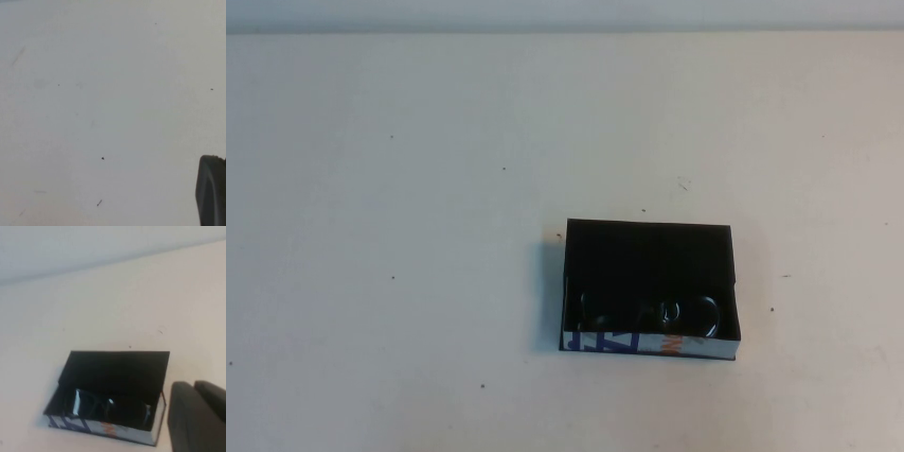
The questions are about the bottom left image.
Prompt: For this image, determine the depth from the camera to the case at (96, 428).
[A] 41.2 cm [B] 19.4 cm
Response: [A]

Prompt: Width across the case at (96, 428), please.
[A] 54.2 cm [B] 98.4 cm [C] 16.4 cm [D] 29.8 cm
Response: [C]

